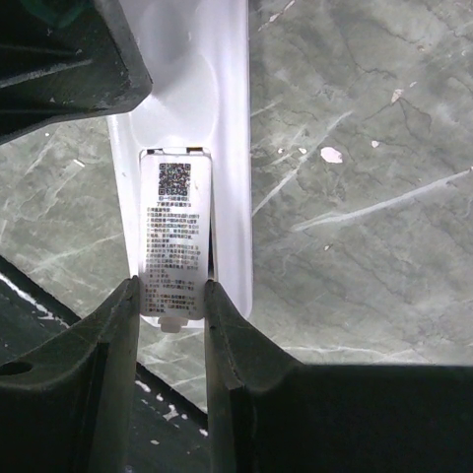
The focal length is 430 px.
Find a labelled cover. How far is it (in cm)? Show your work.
Location: (172, 227)
Opposite edges: (173, 317), (176, 151)
Size in the image = sqrt((176 - 173)^2 + (317 - 151)^2) = 166 px
Actual size ≈ 5.5 cm
Depth = focal length * actual size / size in the image = 430 * 5.5 / 166 = 14.2 cm
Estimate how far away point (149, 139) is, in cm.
14.1
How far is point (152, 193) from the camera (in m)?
0.141
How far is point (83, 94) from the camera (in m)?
0.104
